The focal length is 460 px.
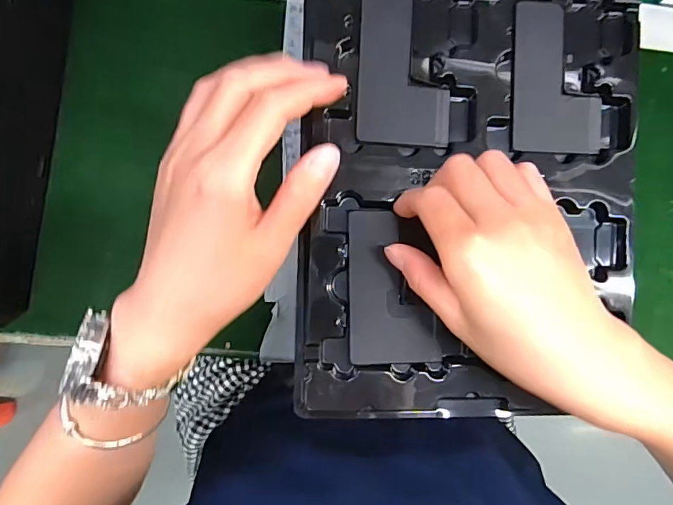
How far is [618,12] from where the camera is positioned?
11.36 inches

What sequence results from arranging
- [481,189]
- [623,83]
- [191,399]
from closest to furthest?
[481,189] < [623,83] < [191,399]

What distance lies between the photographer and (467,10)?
292 millimetres

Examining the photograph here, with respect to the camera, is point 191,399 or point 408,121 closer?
point 408,121

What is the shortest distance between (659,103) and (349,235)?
318 millimetres

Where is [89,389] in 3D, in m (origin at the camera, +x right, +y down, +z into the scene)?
(-0.124, 0.071, 0.247)

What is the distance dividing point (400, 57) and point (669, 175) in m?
0.278

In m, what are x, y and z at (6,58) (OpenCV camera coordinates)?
(-0.218, -0.129, 0.338)

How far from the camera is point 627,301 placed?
10.87 inches

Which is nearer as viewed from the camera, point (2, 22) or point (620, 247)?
point (620, 247)

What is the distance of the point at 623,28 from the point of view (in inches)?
11.30

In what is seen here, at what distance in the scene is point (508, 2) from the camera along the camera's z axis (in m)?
0.295

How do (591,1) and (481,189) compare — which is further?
(591,1)

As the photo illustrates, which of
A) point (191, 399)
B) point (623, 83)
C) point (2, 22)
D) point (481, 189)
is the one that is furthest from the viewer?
point (191, 399)

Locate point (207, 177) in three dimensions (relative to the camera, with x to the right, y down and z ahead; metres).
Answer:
(-0.056, -0.033, 0.214)

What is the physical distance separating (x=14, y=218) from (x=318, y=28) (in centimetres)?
26.1

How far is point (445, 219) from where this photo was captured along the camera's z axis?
0.228m

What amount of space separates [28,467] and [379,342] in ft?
0.757

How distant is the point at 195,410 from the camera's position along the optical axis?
533 millimetres

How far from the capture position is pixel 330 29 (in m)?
0.290

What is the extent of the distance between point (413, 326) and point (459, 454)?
0.107 metres

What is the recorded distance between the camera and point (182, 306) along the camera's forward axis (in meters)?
0.232

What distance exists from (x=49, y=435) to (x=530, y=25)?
1.303 ft
